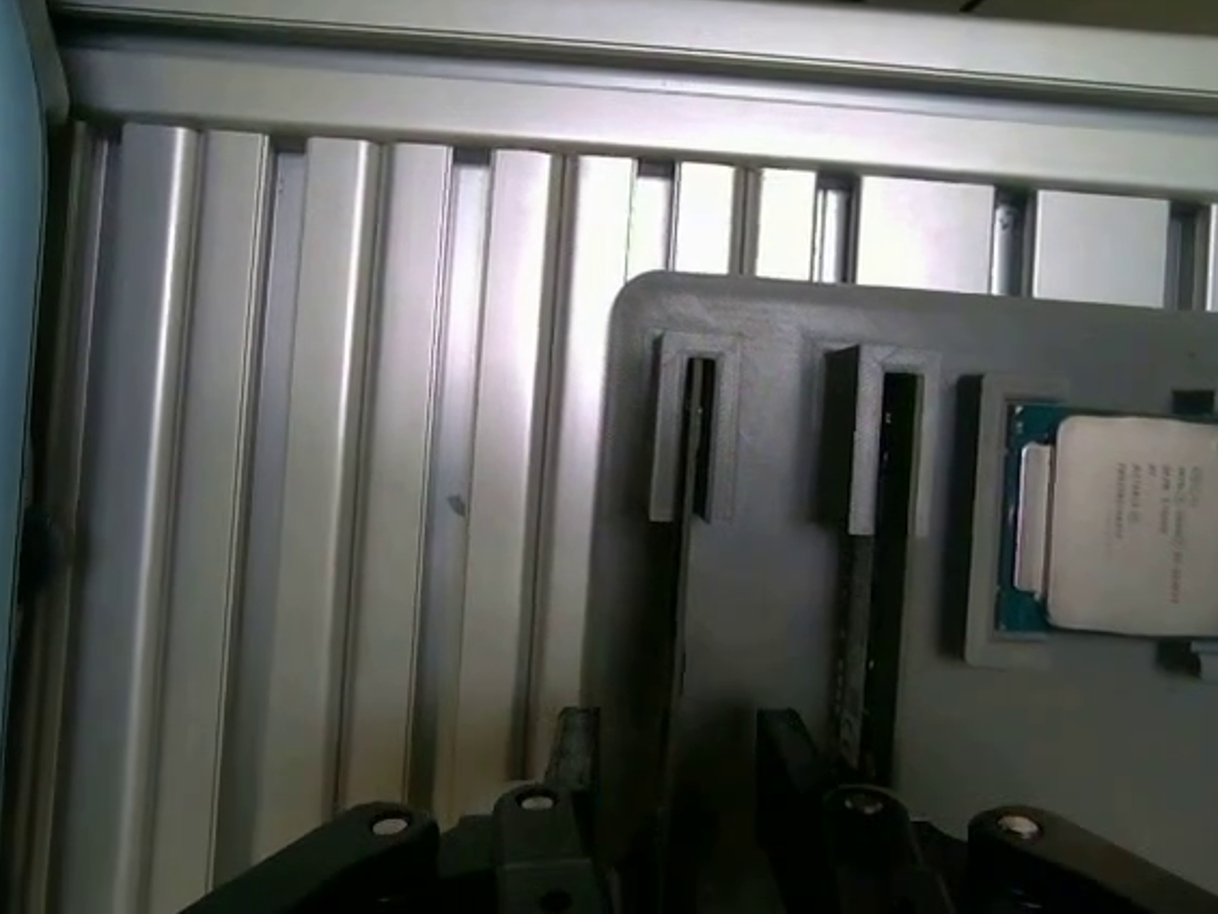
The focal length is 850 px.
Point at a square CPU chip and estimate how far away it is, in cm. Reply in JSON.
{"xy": [1135, 514], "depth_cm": 16.4}
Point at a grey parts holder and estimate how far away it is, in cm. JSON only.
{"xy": [865, 395], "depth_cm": 15.5}
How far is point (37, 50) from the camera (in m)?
0.153
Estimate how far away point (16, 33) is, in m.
0.148
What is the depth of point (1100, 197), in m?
0.186
